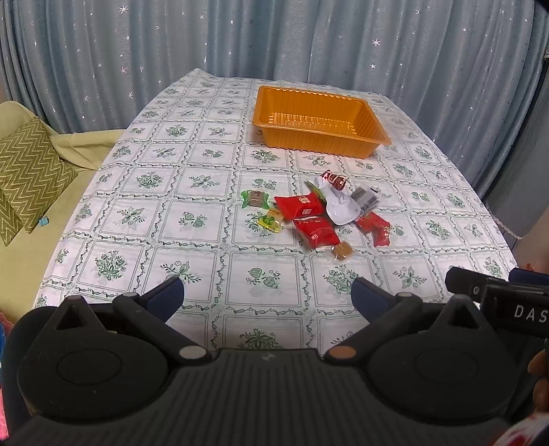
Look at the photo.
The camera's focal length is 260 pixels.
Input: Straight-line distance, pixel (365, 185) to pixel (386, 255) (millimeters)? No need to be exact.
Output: 159 mm
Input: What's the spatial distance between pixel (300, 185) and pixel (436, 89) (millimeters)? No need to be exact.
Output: 981 mm
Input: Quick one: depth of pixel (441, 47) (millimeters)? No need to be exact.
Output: 732 mm
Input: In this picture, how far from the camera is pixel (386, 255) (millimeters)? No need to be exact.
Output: 338 mm
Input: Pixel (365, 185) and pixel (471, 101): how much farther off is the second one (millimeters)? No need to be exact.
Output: 465 mm
